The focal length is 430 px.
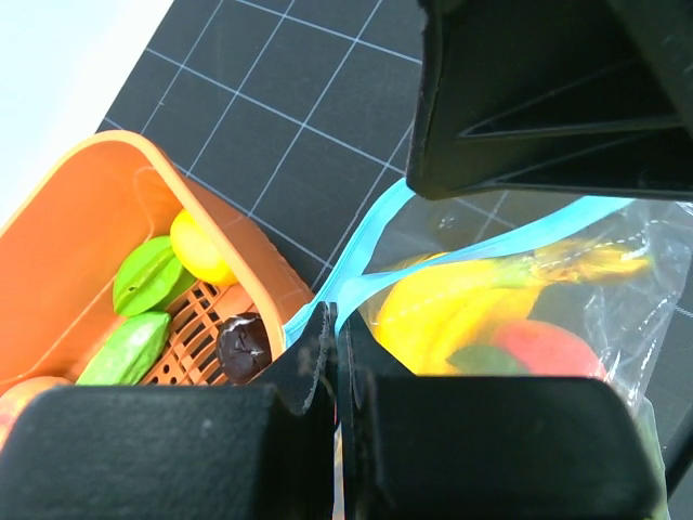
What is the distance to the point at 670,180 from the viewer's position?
0.083 m

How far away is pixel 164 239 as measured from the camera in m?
0.395

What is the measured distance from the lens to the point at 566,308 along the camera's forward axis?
30.2 cm

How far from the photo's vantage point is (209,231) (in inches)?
9.58

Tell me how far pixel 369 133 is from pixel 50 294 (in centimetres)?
33.2

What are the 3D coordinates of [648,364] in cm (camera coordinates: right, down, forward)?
(20.8, 7.1, 29.2)

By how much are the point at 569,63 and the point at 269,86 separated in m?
0.447

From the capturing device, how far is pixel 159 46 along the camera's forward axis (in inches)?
22.06

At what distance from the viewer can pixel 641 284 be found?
301mm

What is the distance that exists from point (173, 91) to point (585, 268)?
19.72 inches

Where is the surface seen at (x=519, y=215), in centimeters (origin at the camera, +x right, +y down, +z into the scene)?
(14.0, -3.9, 34.5)

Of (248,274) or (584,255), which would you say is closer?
(248,274)

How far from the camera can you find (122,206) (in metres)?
0.365

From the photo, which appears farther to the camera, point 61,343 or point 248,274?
point 61,343

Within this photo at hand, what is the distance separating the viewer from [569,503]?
2.9 centimetres

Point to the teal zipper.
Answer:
(368,244)

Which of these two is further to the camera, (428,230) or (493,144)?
(428,230)

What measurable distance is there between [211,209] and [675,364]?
333mm
